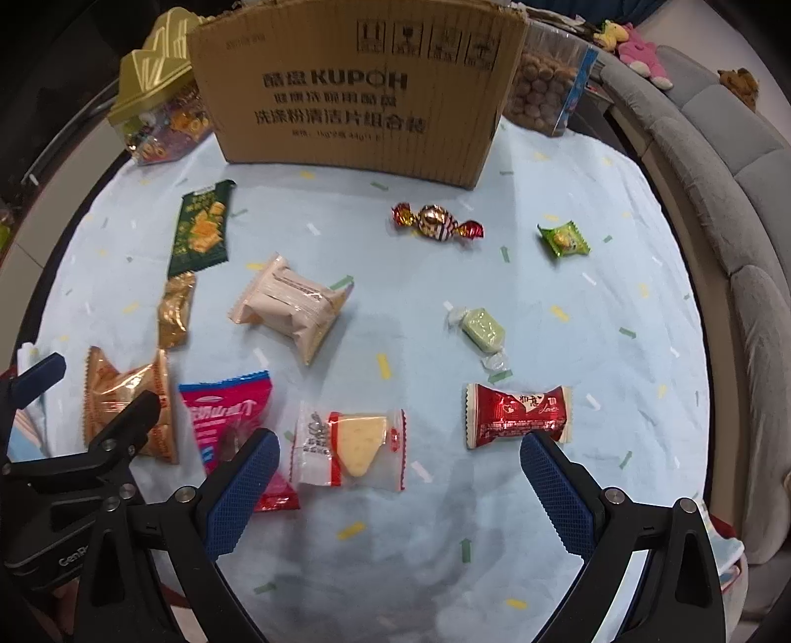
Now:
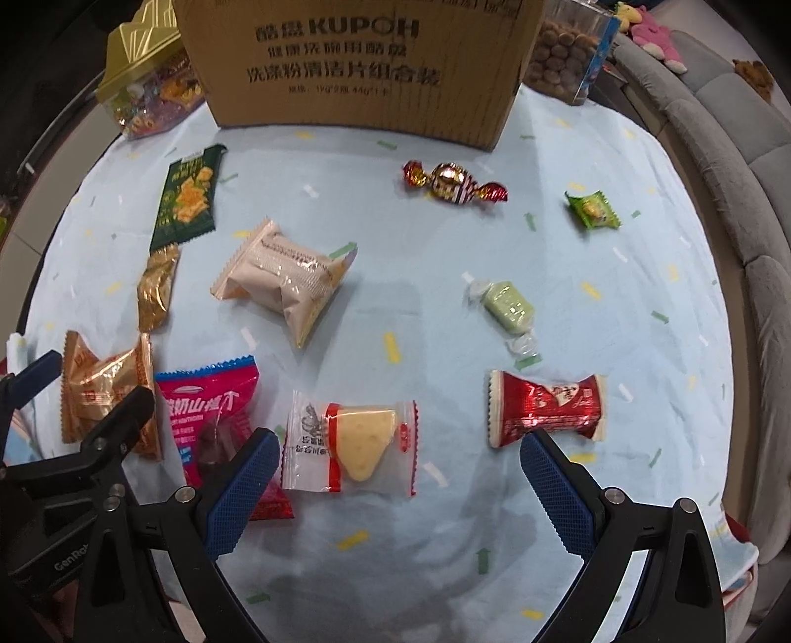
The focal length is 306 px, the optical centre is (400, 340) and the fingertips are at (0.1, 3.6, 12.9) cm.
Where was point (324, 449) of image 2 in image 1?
[326, 449]
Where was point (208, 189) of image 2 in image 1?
[221, 223]
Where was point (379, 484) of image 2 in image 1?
[373, 480]
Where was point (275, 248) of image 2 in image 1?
[285, 281]
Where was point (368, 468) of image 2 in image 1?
[364, 466]
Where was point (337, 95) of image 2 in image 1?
[335, 139]
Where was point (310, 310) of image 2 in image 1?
[315, 334]
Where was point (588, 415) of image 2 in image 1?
[553, 420]
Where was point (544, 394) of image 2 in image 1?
[512, 402]
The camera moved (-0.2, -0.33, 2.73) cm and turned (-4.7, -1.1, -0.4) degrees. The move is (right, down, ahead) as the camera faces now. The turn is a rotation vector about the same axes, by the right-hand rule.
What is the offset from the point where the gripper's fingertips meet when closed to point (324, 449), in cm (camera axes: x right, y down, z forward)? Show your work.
Match in image 1: (326, 449)
Lens distortion: small
Without the rotation = (326, 449) rotated by (4.7, 1.1, 0.4) degrees = (333, 421)
Shift in y = 421 - 449 = -28 px
Pixels from centre = 421 - 340 = 81 px
Depth = (focal length × move down - pixels from centre × move ahead) / shift = (306 × (-0.33) - 81 × 2.73) / (-28) = (-100.98 - 221.13) / (-28) = -322.11 / (-28) = 11.5 cm
Right of the camera ≈ -3.1 cm
Down from the camera ≈ 4.4 cm
From the fingertips = (right, down, depth) - fingertips = (-3.1, 4.4, 11.5) - (0.1, 3.6, 12.9) = (-3.2, 0.8, -1.4) cm
Between the fingers? maybe
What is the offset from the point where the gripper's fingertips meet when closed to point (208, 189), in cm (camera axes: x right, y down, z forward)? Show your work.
Match in image 1: (221, 223)
Lens distortion: too large to triangulate
Depth by eye ≈ 15.6 cm
Right of the camera ≈ -12.8 cm
Down from the camera ≈ -10.1 cm
From the fingertips = (right, down, depth) - fingertips = (-12.8, -10.1, 15.6) - (0.1, 3.6, 12.9) = (-12.9, -13.7, 2.7) cm
Between the fingers? no
